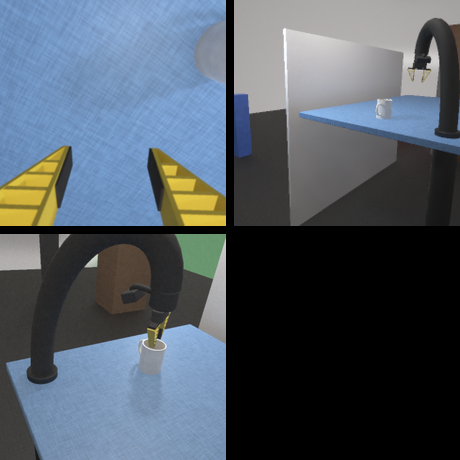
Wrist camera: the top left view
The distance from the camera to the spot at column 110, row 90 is 28.9 centimeters.
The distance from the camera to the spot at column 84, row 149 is 32.6 centimeters.
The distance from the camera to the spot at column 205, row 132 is 32.5 centimeters.
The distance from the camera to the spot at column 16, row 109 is 29.2 centimeters.
